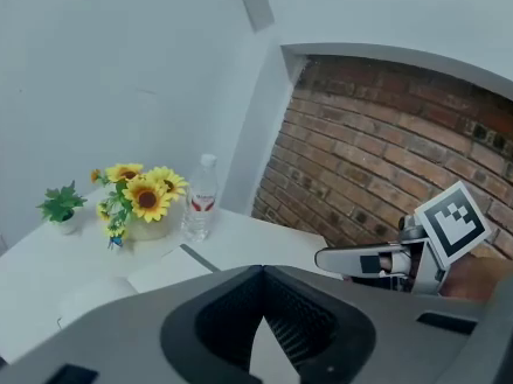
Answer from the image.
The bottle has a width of 6 centimeters.
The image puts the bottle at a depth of 36 centimeters.
